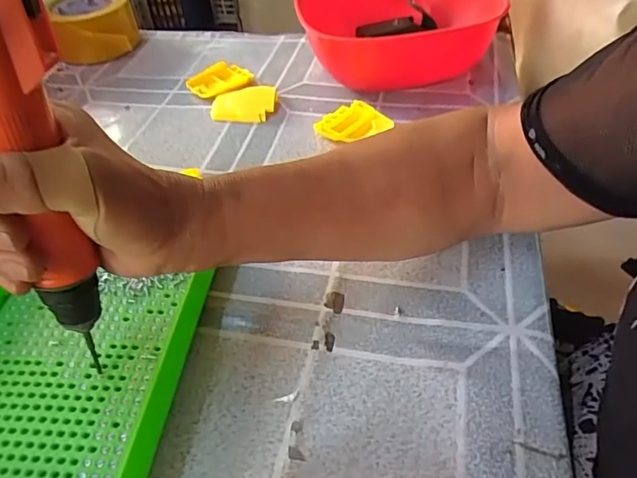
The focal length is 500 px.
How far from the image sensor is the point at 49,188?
0.184m

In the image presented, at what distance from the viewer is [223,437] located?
0.270 meters

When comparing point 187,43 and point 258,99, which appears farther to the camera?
point 187,43

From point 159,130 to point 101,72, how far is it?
0.486ft

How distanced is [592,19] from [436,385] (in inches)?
16.55

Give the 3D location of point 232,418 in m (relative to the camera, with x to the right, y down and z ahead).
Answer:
(-0.048, 0.100, 0.279)

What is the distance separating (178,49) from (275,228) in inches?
17.67

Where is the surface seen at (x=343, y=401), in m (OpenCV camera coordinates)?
(0.014, 0.092, 0.282)

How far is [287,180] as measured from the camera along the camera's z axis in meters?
0.260

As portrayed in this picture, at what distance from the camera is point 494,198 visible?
0.313 meters

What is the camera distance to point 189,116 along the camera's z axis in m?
0.508

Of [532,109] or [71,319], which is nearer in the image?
[71,319]

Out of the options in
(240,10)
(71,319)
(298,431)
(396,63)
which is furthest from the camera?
(240,10)

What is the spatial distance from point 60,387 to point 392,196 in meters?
0.218

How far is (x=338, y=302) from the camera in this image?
1.102 feet

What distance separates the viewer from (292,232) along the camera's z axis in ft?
0.874

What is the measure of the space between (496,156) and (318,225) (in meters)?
0.120

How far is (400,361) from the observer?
0.298 m

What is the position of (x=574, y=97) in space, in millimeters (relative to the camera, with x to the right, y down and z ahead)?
(131, -73, 256)

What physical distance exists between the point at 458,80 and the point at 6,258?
455 mm

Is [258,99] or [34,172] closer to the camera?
[34,172]

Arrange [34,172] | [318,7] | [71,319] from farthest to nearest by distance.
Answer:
[318,7] > [71,319] > [34,172]

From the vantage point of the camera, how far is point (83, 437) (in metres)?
0.262
